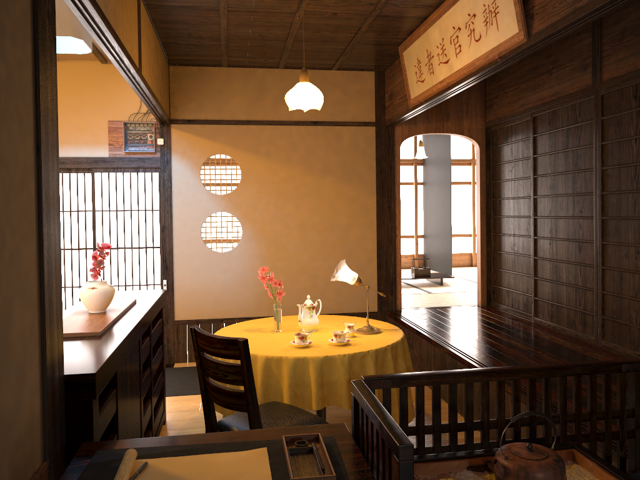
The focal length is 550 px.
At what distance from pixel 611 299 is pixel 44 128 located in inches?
159

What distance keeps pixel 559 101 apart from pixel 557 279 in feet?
5.09

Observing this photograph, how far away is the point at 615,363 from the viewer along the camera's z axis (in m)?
2.10

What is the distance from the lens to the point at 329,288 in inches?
233

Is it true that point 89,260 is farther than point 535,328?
Yes

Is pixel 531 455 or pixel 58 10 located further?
pixel 58 10

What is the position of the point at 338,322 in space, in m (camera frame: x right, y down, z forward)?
(0.14, 0.74, 4.16)

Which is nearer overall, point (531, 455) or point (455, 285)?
point (531, 455)

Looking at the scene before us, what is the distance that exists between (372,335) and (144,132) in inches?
129

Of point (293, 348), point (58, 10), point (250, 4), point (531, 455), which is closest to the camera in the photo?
point (531, 455)

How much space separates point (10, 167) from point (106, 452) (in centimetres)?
92

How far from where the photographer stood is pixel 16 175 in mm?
1562

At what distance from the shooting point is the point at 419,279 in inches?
345

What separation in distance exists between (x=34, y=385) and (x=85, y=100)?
4.44 metres

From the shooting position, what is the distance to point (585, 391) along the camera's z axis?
328cm

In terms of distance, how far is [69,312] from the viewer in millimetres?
3160

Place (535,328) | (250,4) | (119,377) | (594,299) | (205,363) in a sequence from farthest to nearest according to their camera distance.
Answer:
(535,328), (594,299), (250,4), (205,363), (119,377)

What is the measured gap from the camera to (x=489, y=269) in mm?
6206

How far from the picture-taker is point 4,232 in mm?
1469

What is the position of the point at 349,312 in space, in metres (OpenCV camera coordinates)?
(0.32, 0.96, 5.96)

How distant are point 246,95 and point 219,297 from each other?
2.11 meters

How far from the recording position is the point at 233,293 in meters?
5.76

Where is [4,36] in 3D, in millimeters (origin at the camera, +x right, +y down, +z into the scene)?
(-851, -506, 1496)
